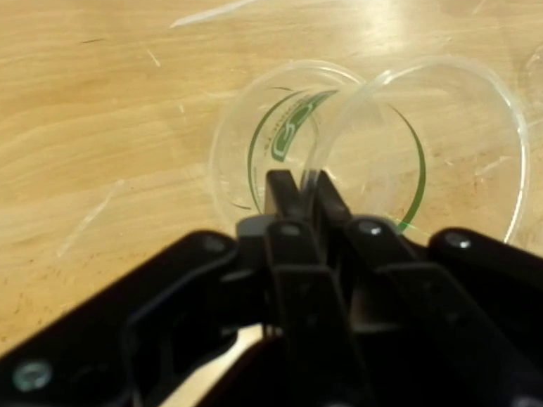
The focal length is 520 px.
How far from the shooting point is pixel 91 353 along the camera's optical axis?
8.4 cm

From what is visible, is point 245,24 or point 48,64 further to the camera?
point 245,24

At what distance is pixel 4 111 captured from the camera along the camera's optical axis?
291 millimetres

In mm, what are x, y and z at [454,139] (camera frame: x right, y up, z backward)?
(133, 47, -394)

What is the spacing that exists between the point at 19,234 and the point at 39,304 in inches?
1.83

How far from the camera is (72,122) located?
305 mm

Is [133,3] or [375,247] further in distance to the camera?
[133,3]

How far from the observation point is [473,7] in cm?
38.9

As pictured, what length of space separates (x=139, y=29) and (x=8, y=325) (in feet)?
0.67

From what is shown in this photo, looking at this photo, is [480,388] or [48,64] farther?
[48,64]

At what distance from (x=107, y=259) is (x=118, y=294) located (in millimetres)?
238

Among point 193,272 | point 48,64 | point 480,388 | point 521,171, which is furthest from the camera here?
point 521,171

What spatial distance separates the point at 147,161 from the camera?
12.74 inches

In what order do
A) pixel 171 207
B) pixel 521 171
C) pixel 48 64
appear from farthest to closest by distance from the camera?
pixel 521 171, pixel 171 207, pixel 48 64

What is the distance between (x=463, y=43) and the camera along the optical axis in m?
0.39

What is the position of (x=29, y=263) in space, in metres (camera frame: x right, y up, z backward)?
(-0.152, -0.038, -0.311)

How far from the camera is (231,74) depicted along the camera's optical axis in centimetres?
33.5

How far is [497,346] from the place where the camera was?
8.5 cm

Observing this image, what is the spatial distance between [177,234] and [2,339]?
0.418 ft

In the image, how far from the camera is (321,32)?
13.86 inches

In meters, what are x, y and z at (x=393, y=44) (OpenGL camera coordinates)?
(0.085, 0.112, -0.371)

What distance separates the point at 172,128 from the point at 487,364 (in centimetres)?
27.3

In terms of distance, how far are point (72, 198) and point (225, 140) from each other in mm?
105
